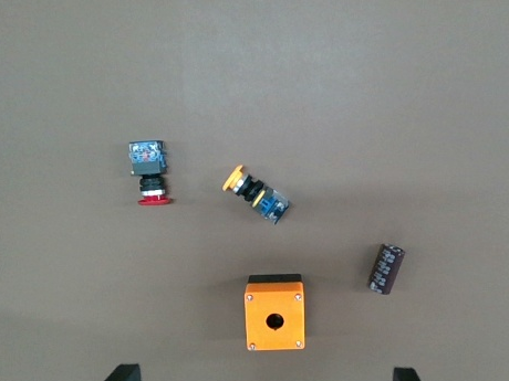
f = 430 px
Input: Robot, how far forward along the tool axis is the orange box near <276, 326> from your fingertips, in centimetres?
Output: approx. 36.3cm
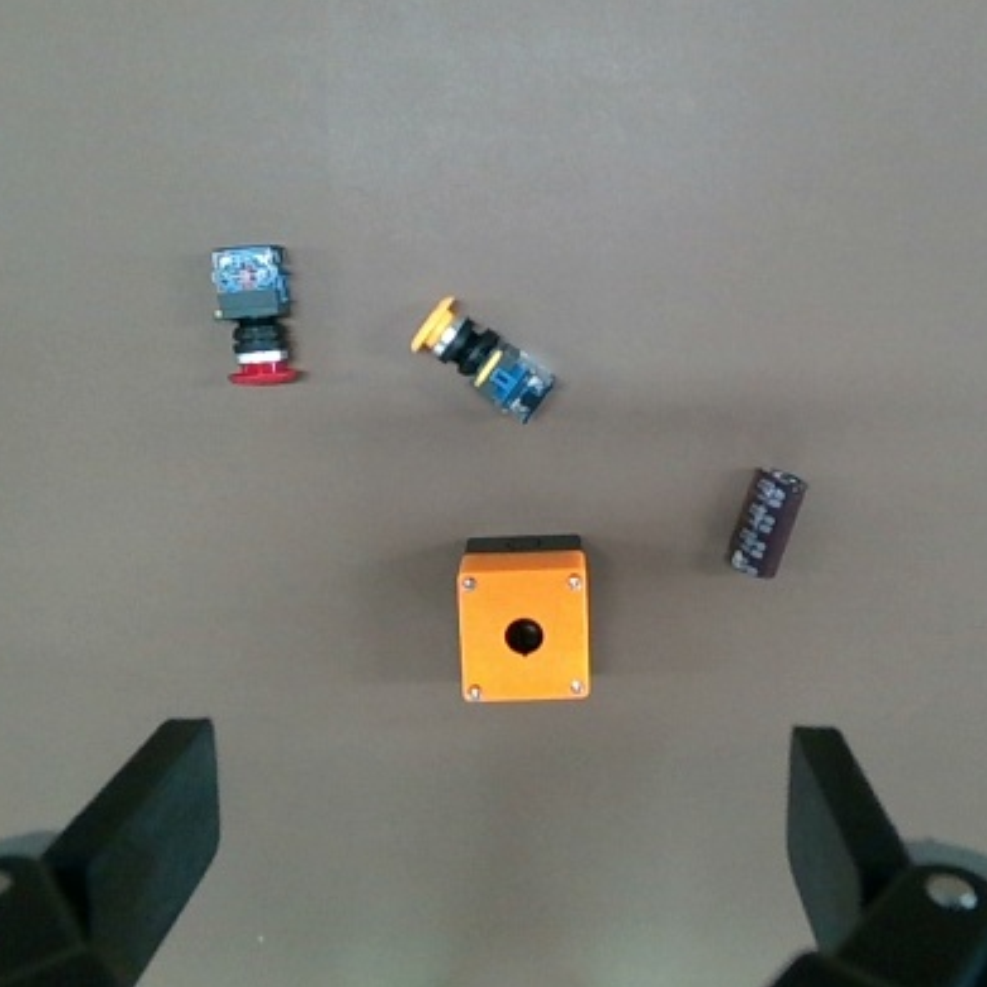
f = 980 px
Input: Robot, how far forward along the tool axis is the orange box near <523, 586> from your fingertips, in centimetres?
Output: approx. 37.5cm
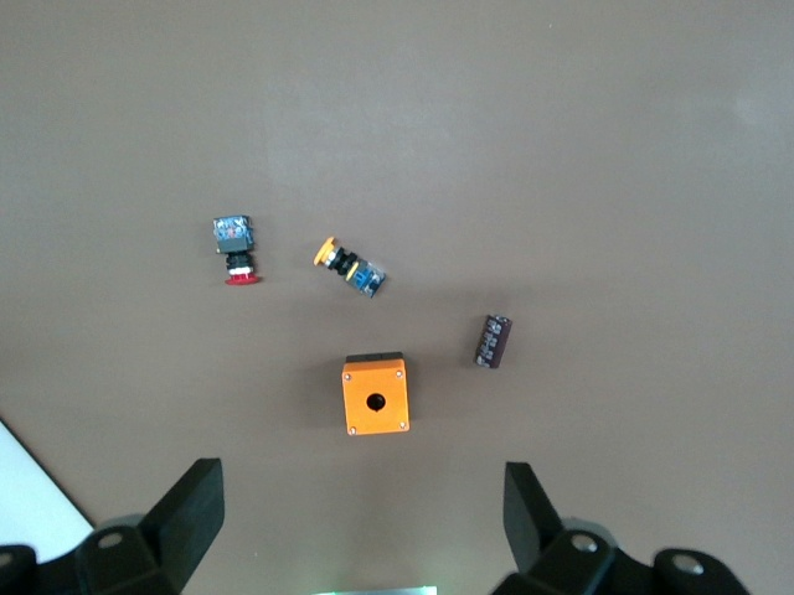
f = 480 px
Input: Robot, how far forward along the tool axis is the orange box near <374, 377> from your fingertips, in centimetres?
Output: approx. 37.8cm
